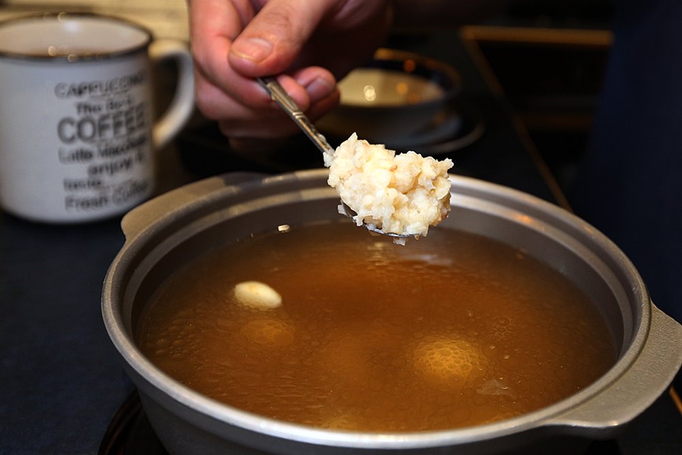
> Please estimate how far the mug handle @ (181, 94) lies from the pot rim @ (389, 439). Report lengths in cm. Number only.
35.5
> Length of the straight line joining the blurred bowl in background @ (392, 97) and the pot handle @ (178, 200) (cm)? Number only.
33.3
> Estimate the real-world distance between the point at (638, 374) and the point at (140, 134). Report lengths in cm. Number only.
32.7
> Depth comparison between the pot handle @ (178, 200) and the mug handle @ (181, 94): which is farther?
mug handle
